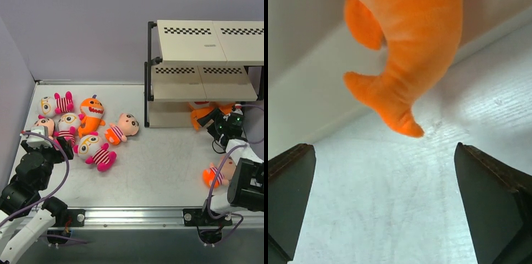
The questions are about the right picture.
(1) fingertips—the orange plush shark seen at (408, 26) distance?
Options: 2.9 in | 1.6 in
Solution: 2.9 in
